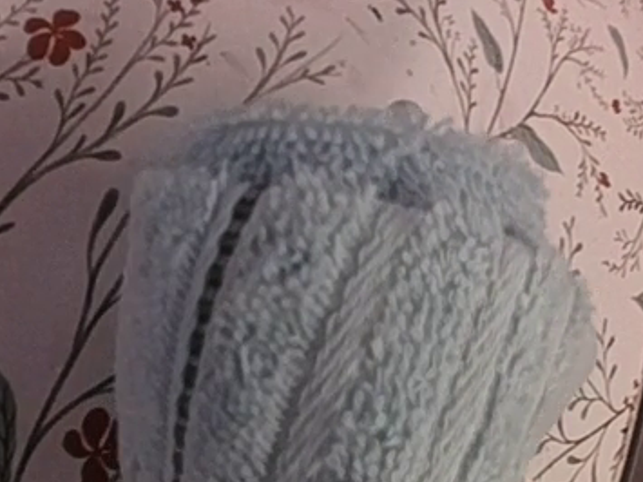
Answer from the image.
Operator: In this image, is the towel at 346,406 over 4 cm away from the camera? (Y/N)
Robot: Y
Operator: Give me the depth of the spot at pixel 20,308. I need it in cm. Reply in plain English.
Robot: The spot at pixel 20,308 sits 11.0 cm from the camera.
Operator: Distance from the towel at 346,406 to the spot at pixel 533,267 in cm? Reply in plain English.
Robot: From the spot at pixel 533,267 to the towel at 346,406 it is 2.6 cm.
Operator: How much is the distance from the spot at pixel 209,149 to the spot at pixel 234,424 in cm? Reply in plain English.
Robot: The vector from the spot at pixel 209,149 to the spot at pixel 234,424 has a length of 3.0 cm.
